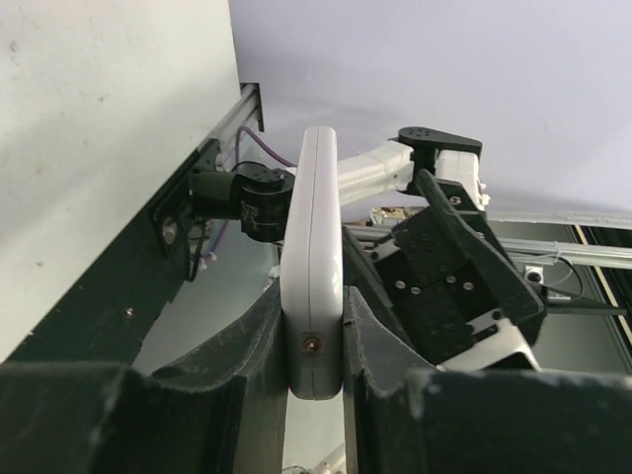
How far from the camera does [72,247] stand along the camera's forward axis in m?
0.36

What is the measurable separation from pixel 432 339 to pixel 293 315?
0.20 metres

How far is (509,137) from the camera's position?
78.7cm

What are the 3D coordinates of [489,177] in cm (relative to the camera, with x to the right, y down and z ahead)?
(35.1, -12.1, 85.1)

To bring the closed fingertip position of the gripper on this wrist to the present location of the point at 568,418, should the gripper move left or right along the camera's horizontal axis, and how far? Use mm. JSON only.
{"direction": "right", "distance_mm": 18}

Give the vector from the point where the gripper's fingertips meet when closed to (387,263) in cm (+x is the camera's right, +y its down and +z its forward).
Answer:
(5.2, 0.0, 16.1)

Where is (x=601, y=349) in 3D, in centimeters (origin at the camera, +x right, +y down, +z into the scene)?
(202.0, 79.2, 290.4)

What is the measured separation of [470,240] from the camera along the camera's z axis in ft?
0.82

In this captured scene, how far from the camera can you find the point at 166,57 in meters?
0.47

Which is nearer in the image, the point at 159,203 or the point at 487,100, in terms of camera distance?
the point at 159,203

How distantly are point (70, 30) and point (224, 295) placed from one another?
465 mm

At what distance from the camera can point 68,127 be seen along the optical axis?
343 millimetres

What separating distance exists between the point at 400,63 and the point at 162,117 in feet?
1.40

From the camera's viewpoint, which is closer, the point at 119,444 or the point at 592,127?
the point at 119,444

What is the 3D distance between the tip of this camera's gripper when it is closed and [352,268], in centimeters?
11.1

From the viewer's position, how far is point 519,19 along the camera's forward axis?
25.68 inches

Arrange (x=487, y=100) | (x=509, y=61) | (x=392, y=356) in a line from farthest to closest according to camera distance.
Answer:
1. (x=487, y=100)
2. (x=509, y=61)
3. (x=392, y=356)

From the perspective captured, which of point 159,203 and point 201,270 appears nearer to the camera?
point 159,203

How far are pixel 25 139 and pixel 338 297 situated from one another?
29.7 cm

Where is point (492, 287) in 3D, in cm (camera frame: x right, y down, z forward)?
(10.7, 3.1, 25.5)

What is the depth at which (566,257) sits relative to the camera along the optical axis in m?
0.83

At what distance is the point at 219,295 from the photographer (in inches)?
27.29

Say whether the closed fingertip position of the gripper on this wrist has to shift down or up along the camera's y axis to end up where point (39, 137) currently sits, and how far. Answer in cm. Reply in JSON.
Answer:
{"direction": "up", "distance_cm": 9.1}

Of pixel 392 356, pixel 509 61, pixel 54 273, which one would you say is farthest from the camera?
pixel 509 61

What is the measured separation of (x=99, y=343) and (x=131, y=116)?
0.719ft

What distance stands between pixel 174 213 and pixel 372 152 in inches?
11.14

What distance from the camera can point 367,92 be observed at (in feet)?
2.49
